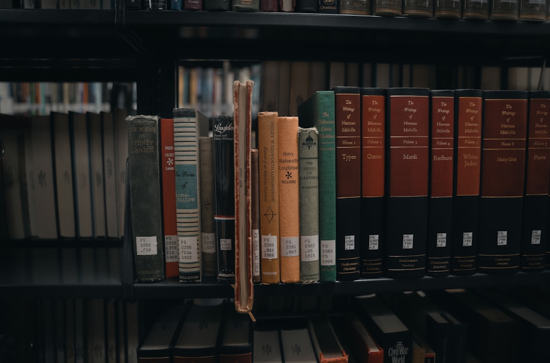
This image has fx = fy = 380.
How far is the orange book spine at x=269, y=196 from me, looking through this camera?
45.6 cm

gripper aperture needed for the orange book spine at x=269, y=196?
2.2 cm

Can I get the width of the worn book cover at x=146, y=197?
3.6 cm

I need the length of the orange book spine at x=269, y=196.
20.6 cm

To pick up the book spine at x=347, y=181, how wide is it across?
2.9 cm

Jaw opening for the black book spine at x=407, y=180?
5.2 cm

